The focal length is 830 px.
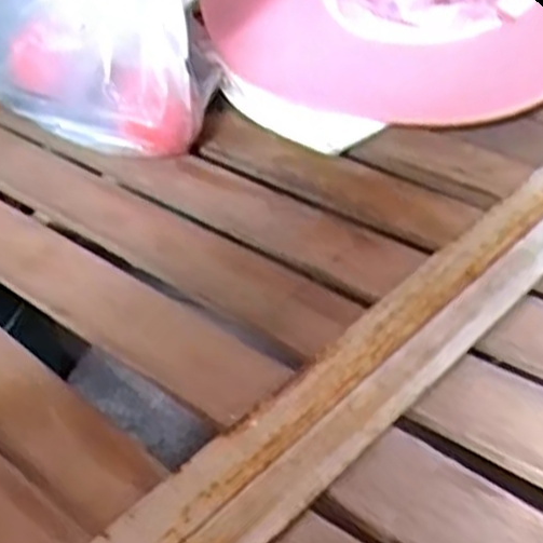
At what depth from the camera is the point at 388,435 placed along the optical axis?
457 mm

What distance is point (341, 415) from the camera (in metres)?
0.472

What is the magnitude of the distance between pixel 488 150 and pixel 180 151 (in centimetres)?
25.8

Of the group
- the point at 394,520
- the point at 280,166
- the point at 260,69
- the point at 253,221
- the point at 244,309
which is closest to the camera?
the point at 394,520

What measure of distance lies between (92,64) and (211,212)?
17.3 centimetres

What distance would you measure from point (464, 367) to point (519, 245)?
0.137 metres

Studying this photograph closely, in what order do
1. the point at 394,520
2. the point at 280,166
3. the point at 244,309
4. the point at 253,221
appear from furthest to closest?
the point at 280,166 → the point at 253,221 → the point at 244,309 → the point at 394,520

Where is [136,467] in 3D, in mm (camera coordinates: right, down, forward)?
(-74, 108, 448)

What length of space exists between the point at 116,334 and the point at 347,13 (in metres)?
0.469

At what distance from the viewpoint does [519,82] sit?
84.3 centimetres

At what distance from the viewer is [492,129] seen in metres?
0.746

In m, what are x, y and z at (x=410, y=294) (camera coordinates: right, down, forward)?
(0.090, 0.015, 0.556)

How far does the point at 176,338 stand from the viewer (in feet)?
1.766

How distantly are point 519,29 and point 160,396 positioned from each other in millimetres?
556

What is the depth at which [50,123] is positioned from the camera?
2.517 ft

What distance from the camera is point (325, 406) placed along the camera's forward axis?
479mm

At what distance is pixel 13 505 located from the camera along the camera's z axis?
16.70 inches

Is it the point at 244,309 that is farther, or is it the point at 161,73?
the point at 161,73

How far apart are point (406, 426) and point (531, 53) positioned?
19.41 inches

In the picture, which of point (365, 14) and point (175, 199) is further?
point (365, 14)

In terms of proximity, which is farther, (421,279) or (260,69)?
(260,69)

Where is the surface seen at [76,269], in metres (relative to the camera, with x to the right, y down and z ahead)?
(-0.136, -0.002, 0.568)

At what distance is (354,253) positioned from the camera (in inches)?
24.12
